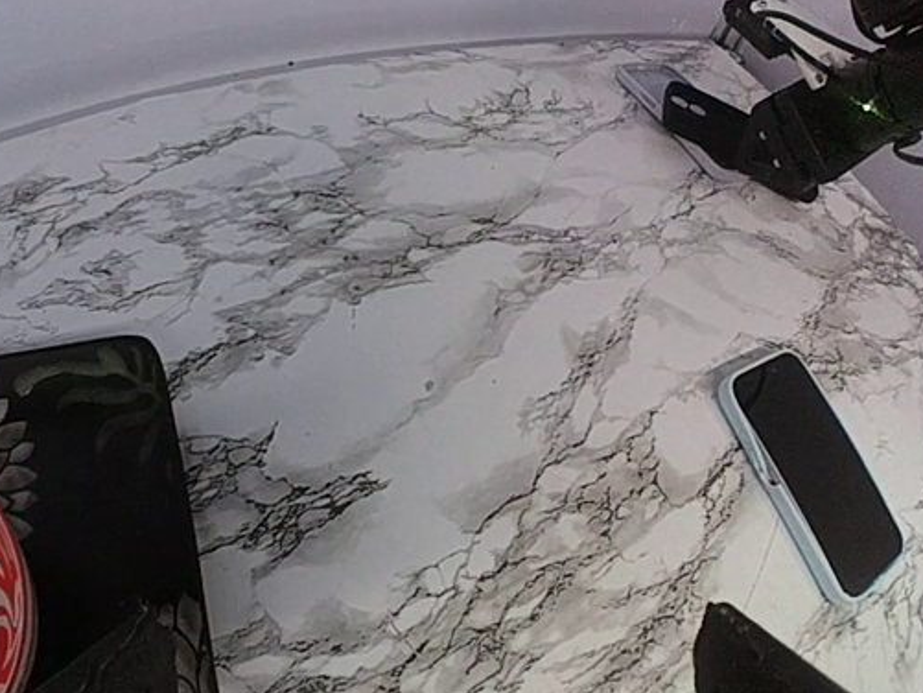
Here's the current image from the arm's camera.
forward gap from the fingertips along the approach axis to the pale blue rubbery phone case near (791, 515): 0.156 m
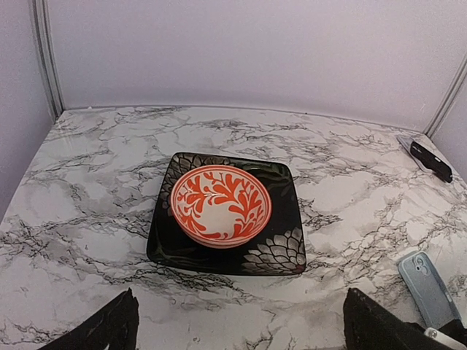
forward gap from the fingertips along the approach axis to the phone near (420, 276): 0.147 m
